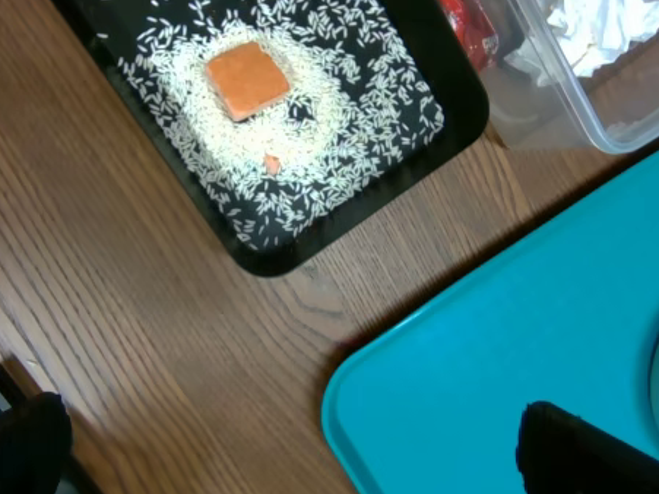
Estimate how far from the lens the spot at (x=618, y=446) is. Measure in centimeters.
~7.5 centimeters
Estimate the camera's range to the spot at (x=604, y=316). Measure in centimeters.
~38.7 centimeters
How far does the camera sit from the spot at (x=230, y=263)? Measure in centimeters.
~31.3 centimeters
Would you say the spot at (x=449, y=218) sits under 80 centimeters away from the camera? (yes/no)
Yes
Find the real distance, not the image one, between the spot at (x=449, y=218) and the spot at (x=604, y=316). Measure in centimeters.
~15.5 centimeters
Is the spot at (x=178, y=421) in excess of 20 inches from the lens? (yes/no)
No
